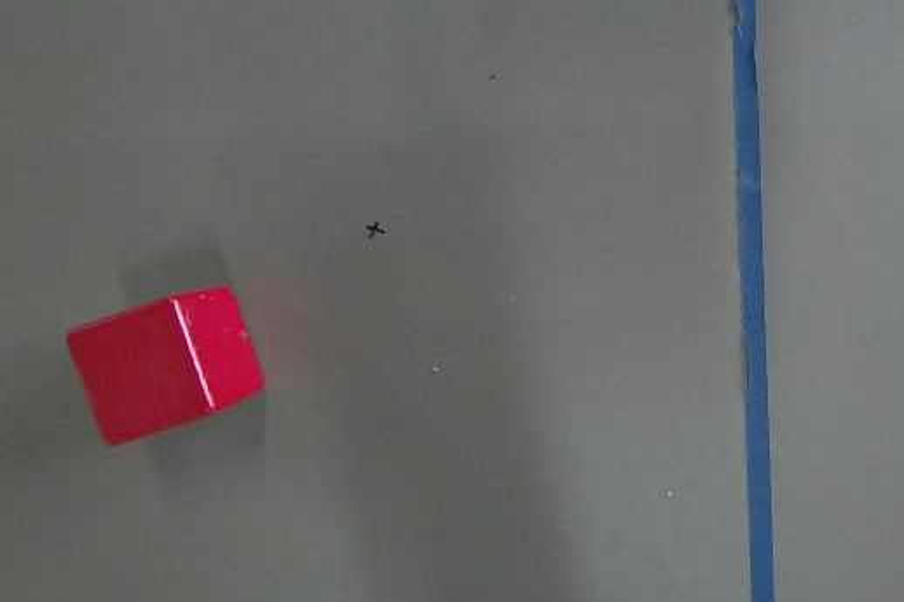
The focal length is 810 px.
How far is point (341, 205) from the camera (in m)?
0.361
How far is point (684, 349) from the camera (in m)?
0.357
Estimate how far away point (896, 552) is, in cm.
35.8
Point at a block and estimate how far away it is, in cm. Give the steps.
Position in the image: (164, 363)
Edges: (146, 304), (185, 421)
Size in the image = √((185 - 146)² + (421 - 304)²) = 123 px
Real size ≈ 4.9 cm
Distance from the camera = focal length × real size / size in the image = 810 × 4.9 / 123 = 32.3 cm
